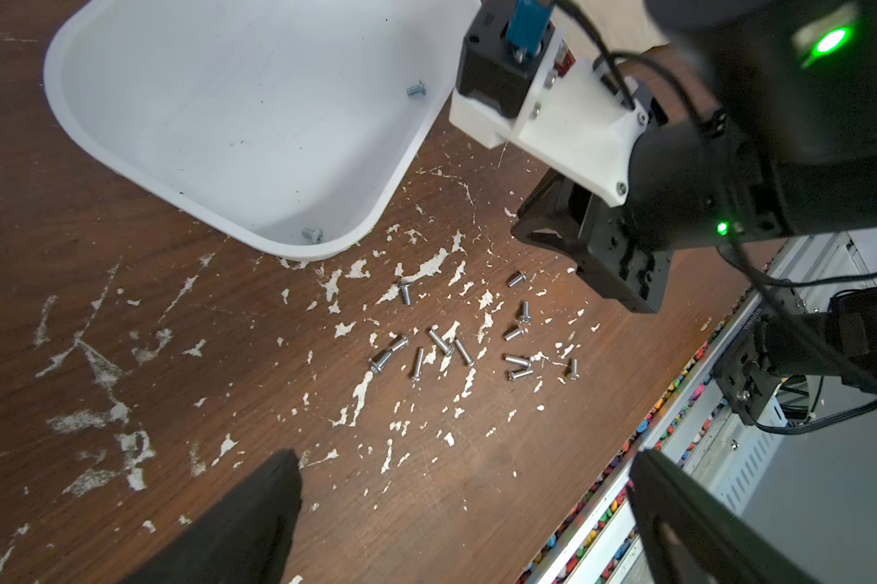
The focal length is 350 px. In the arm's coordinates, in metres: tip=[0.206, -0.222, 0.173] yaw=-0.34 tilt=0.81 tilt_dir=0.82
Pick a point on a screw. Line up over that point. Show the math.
Screw: at (383, 358)
Spot straight below the gripper: (372, 408)
Gap right in the picture ≈ 0.005 m
Gap up in the picture ≈ 0.031 m
Picture right, in the arm's axes = (cos(yaw), sin(yaw)) = (cos(-0.34), sin(-0.34)) = (0.943, -0.333)
Picture up, in the arm's axes = (-sin(yaw), cos(yaw)) = (0.333, 0.943)
Move = gap right × picture right + gap up × picture up = 0.005 × (0.943, -0.333) + 0.031 × (0.333, 0.943) = (0.015, 0.028) m
Goal = tip + move = (0.206, -0.222) + (0.015, 0.028) = (0.221, -0.194) m
Distance to move = √(0.015² + 0.028²) = 0.032 m
Lined up before the move (within 0.02 m)? 0.032 ≥ 0.02, so no
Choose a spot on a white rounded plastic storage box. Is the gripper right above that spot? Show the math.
White rounded plastic storage box: at (229, 81)
Spot straight below the gripper: (372, 408)
Gap right in the picture ≈ -0.112 m
Gap up in the picture ≈ 0.204 m
Picture right, in the arm's axes = (cos(yaw), sin(yaw)) = (cos(-0.34), sin(-0.34)) = (0.943, -0.333)
Picture up, in the arm's axes = (-sin(yaw), cos(yaw)) = (0.333, 0.943)
Move = gap right × picture right + gap up × picture up = -0.112 × (0.943, -0.333) + 0.204 × (0.333, 0.943) = (-0.038, 0.230) m
Goal = tip + move = (0.206, -0.222) + (-0.038, 0.230) = (0.168, 0.008) m
Distance to move = √((-0.038)² + 0.230²) = 0.233 m
Lined up (within 0.02 m)? 0.233 ≥ 0.02, so no
